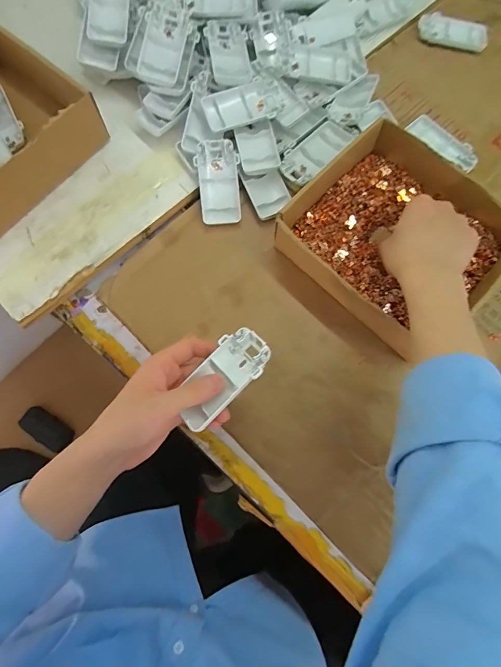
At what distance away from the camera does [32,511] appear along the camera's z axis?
31.5 centimetres

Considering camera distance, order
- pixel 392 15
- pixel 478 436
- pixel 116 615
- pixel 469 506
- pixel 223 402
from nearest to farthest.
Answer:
1. pixel 469 506
2. pixel 478 436
3. pixel 223 402
4. pixel 116 615
5. pixel 392 15

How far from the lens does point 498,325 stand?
44.4cm

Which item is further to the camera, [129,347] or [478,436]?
[129,347]

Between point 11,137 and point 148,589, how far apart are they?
0.57 metres

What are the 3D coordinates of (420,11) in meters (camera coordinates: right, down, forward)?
(0.241, -0.458, 0.555)

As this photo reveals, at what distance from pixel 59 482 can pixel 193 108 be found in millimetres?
424

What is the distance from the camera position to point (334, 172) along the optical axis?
1.416 ft

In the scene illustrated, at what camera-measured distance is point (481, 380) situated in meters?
0.26

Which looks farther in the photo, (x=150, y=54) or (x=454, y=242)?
(x=150, y=54)

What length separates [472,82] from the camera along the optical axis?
53.1 cm

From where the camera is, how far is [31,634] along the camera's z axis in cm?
42.6

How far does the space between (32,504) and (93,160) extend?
39.4 centimetres

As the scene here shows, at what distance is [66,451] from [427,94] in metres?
0.61

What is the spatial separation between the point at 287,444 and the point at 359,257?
0.735ft

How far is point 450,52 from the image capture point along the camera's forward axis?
540mm

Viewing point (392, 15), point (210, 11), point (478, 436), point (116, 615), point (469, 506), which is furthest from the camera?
point (392, 15)

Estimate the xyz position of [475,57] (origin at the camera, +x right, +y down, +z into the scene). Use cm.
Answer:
(31.1, -38.2, 54.1)

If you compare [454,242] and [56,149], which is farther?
[56,149]

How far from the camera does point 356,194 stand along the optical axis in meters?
0.46

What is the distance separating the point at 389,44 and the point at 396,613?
652mm

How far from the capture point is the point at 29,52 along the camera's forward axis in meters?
0.45

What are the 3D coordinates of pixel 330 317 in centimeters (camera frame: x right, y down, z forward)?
(9.1, -1.8, 44.7)
